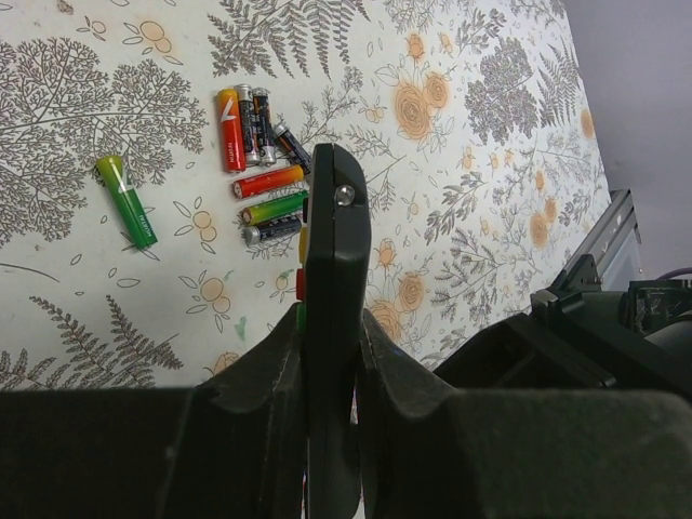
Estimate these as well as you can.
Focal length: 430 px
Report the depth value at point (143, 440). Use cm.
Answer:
3.1 centimetres.
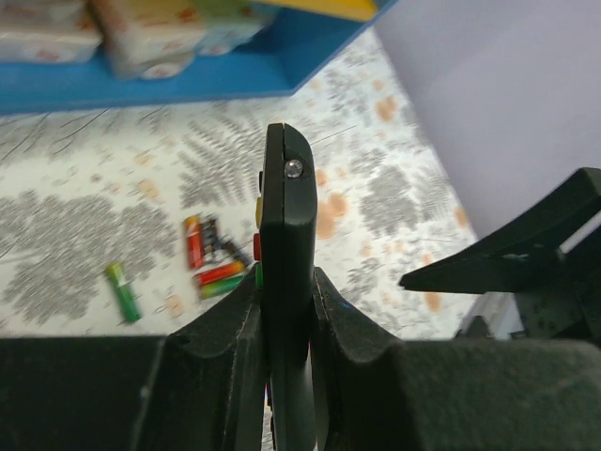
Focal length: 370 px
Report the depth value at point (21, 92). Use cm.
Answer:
24.9 centimetres.
